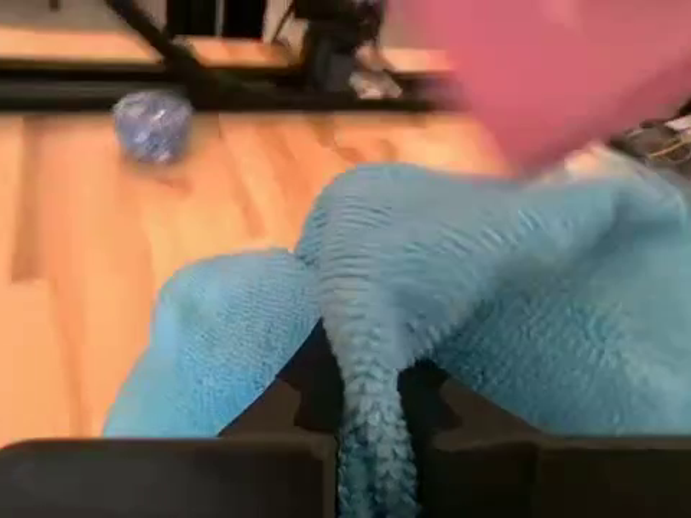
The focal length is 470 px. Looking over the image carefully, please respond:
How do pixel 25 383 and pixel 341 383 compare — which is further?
pixel 25 383

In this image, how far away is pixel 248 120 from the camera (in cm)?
51.3

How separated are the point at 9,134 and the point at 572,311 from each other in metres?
0.477

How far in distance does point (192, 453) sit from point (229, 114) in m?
0.525

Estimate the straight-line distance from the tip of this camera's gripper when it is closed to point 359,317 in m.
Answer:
0.034

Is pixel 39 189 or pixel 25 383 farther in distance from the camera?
pixel 39 189

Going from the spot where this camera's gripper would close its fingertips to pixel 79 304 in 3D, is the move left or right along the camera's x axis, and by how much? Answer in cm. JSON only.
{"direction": "left", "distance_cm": 17.0}

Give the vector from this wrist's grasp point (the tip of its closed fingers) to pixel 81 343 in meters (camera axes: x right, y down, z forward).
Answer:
(-0.157, 0.030, 0.152)

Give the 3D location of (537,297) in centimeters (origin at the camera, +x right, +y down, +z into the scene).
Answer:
(3.8, 0.8, 9.5)

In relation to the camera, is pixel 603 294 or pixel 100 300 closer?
pixel 603 294

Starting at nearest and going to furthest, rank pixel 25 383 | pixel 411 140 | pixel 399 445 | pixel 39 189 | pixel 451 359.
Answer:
1. pixel 399 445
2. pixel 451 359
3. pixel 25 383
4. pixel 39 189
5. pixel 411 140

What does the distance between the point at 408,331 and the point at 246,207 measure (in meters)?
0.336

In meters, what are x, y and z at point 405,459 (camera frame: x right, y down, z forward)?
(0.008, 0.029, 0.067)

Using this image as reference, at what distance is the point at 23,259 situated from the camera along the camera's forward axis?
29.6 centimetres

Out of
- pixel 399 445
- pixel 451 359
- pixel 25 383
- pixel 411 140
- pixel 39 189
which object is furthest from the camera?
pixel 411 140

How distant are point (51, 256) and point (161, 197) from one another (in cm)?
10.5

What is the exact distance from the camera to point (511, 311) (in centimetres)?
9.4

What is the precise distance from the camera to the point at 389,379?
7.4 centimetres

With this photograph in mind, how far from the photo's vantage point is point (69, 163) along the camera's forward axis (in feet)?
1.270

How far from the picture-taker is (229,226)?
0.374 metres

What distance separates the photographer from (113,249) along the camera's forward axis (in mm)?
325

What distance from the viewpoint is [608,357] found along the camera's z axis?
95 millimetres

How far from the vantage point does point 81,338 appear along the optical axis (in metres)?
0.264

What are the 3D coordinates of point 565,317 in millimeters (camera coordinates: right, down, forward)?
(43, 12, 96)

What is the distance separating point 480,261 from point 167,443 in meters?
0.064

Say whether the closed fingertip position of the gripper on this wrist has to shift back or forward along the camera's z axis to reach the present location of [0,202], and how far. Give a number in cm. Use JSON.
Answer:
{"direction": "forward", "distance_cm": 22.2}

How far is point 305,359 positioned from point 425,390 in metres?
0.021
